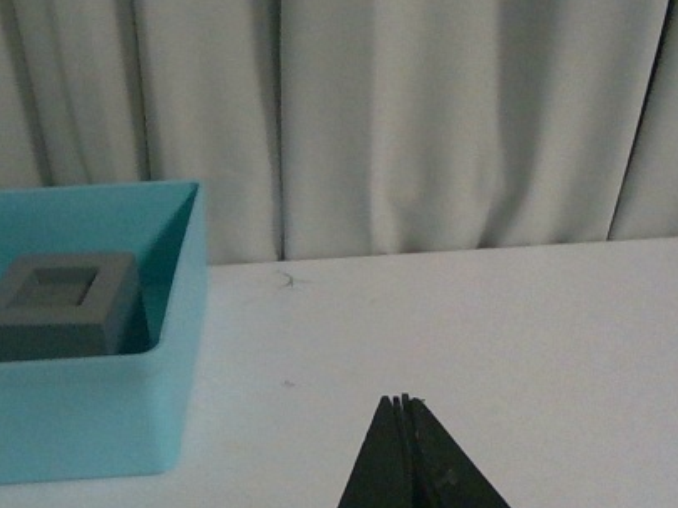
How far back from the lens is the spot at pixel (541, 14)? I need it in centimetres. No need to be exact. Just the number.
54
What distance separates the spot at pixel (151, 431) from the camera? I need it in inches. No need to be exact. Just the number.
16
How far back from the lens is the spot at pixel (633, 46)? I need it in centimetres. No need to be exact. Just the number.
55
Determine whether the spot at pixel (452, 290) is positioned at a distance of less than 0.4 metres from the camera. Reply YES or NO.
NO
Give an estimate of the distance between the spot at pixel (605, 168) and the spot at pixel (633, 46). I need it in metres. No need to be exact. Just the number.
0.12
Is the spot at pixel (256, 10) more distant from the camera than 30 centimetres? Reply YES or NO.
YES
